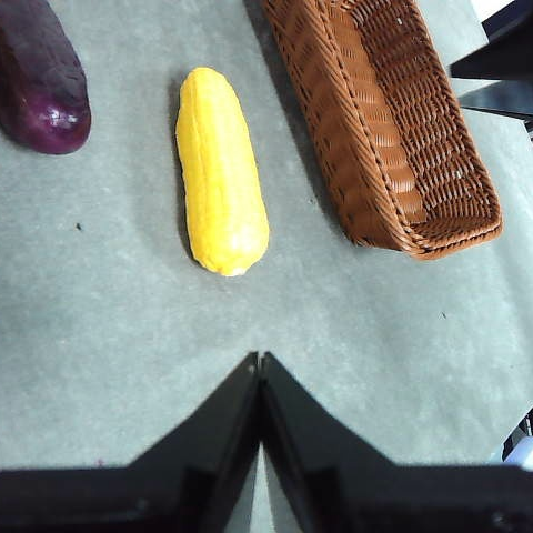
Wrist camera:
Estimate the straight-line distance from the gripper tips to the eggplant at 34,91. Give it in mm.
About 167 mm
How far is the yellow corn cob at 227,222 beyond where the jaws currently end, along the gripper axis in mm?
About 150 mm
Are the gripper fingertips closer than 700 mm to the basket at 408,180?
Yes
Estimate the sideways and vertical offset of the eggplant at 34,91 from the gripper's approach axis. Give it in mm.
98 mm left and 66 mm up
